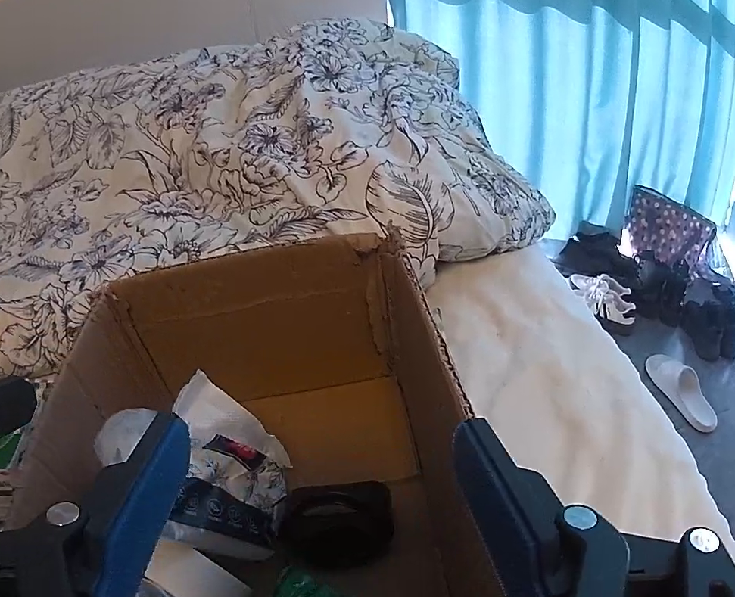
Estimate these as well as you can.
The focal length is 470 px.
camera range to the surface at (216, 271) = 31.9 centimetres
camera range to the surface at (571, 467) = 32.3 centimetres
camera range to the surface at (685, 288) = 131.0 centimetres
camera range to the surface at (654, 384) = 110.9 centimetres
camera range to the surface at (643, 116) = 133.6 centimetres
camera range to the surface at (19, 186) = 60.6 centimetres
camera range to the surface at (1, 178) = 60.7 centimetres
